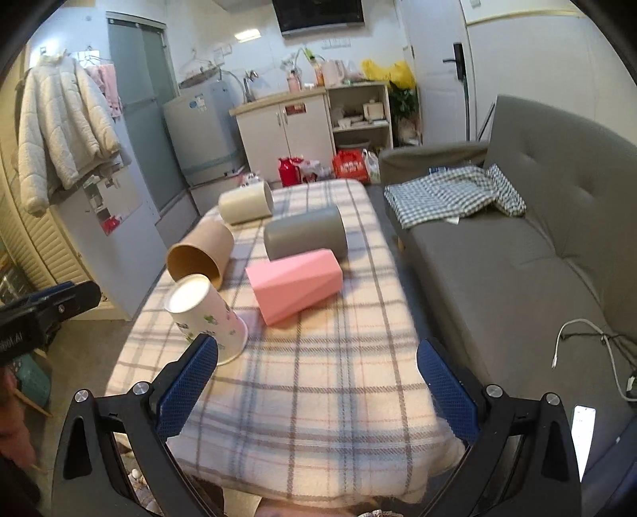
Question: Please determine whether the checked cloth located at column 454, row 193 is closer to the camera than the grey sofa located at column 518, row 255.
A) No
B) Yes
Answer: A)

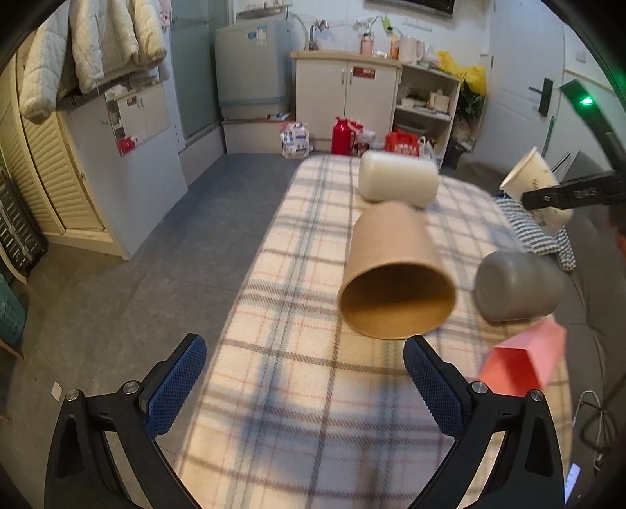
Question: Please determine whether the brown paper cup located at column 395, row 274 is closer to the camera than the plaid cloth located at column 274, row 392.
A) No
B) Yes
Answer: A)

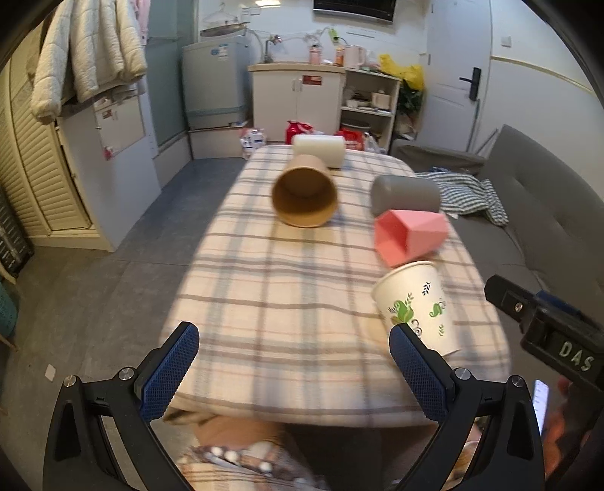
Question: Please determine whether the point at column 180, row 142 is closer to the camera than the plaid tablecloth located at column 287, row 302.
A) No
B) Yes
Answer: A)

